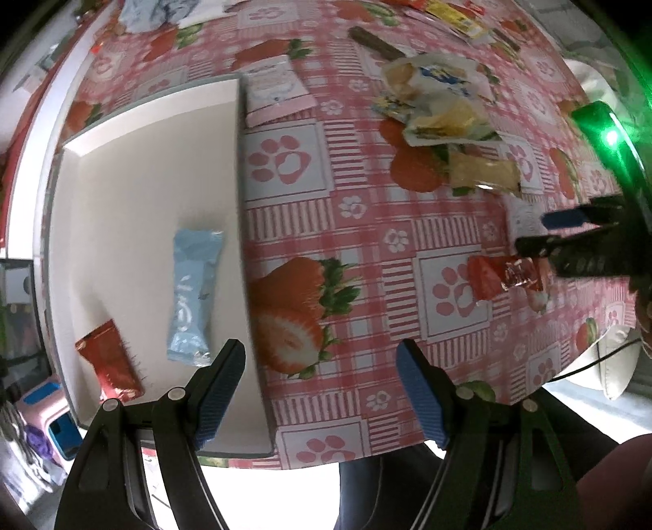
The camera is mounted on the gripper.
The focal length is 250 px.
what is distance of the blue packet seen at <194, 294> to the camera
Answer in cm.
15.4 cm

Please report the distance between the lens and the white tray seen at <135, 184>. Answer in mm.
162 mm

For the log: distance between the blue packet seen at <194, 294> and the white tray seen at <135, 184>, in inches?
4.7 in

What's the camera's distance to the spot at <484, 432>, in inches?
2.0 in

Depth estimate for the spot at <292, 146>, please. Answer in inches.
7.0 in

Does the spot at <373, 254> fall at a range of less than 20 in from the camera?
yes

